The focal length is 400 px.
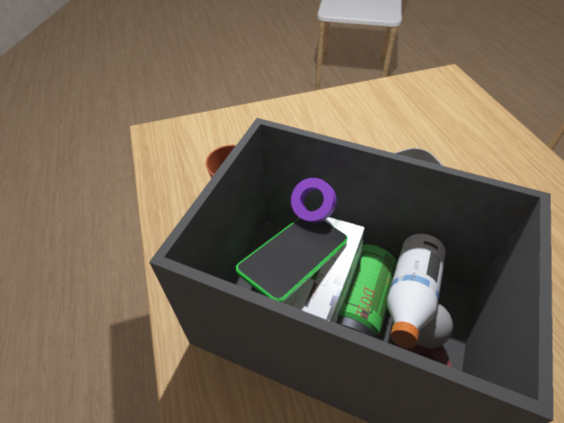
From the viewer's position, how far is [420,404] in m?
0.393

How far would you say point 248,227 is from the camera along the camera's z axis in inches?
25.05

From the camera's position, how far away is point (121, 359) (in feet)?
4.592

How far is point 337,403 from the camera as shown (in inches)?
19.74

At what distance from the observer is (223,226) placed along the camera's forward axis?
53.5cm

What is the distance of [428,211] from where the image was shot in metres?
0.543

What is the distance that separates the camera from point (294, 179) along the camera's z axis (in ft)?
1.985

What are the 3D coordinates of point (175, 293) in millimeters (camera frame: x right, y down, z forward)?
(-119, 91, 442)

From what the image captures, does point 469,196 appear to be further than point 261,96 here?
No

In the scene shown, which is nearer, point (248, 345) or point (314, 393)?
point (248, 345)

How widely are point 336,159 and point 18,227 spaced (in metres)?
1.772

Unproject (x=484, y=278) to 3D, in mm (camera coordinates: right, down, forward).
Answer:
(297, 98, 581)

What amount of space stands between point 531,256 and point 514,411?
6.83 inches

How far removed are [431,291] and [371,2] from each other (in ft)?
6.998

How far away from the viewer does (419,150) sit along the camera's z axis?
0.766 m

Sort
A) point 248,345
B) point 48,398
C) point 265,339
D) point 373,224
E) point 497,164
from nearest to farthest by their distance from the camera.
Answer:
point 265,339
point 248,345
point 373,224
point 497,164
point 48,398

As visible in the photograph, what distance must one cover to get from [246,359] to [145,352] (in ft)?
3.424

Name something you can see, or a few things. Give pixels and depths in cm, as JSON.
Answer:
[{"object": "phone", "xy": [291, 257], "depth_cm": 47.6}, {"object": "bottle", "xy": [415, 287], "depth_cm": 48.0}]
